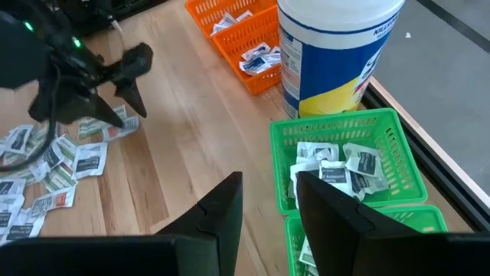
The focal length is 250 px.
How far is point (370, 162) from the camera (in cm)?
31.5
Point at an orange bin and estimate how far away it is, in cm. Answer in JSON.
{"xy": [256, 31], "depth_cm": 42.0}
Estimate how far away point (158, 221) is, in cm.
33.0
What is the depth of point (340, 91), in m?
0.269
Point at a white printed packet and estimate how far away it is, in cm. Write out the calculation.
Pixel: (89, 163)
Edges: (87, 176), (92, 143)
Size in the image = √((92 − 87)² + (176 − 143)²) = 33 px
Actual size ≈ 5.4 cm
Distance from the camera = focal length × actual size ÷ size in the image = 250 × 5.4 ÷ 33 = 40.9 cm
